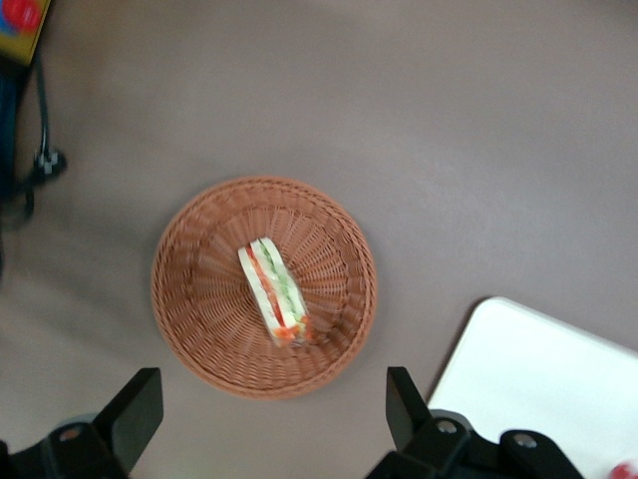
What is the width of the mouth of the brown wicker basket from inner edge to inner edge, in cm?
27.3
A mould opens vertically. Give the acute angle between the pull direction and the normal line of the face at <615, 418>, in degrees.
0
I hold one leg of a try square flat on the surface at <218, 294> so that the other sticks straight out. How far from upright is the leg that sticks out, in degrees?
3
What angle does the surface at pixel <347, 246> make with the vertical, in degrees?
30
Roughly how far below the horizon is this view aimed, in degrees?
85
